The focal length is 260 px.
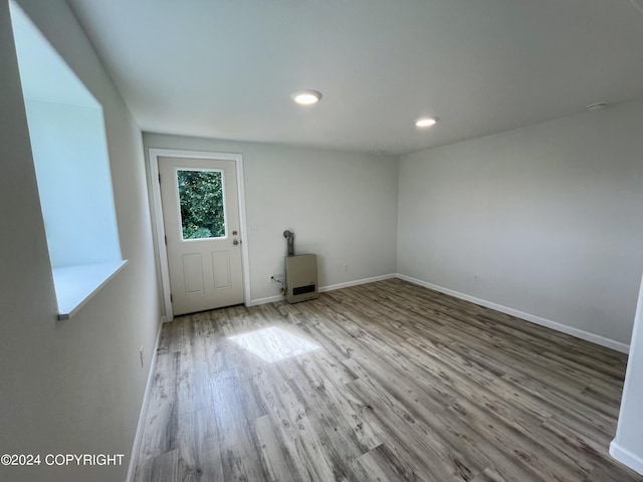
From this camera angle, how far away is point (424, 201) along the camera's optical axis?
14.3 ft

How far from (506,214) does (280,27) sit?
327cm

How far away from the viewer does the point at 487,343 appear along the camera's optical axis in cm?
264

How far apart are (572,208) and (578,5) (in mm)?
2260

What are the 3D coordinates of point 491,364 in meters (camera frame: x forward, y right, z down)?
(2.32, 1.51, 1.09)

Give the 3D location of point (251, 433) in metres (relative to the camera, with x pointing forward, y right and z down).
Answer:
(1.67, -0.44, 1.22)

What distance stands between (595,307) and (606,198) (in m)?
1.08

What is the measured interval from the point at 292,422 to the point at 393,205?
3.92m

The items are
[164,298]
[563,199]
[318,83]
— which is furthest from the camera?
[164,298]

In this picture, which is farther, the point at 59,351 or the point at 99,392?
the point at 99,392

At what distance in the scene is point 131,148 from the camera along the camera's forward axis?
7.04 feet

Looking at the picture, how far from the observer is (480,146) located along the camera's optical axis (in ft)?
11.3

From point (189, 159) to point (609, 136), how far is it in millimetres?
4374

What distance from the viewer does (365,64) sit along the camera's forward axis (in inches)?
62.3

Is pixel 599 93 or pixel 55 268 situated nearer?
pixel 55 268

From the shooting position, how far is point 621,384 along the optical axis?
2.03 meters

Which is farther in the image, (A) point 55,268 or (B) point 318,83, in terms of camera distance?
(B) point 318,83

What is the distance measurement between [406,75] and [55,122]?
1.94 m

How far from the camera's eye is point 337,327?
306 centimetres

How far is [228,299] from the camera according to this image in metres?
3.67

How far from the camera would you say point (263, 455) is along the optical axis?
1.52 meters

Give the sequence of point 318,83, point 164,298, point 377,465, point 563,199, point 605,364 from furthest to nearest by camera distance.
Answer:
point 164,298 > point 563,199 > point 605,364 > point 318,83 > point 377,465

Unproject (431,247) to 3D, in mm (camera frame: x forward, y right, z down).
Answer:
(4297, 1805, 107)
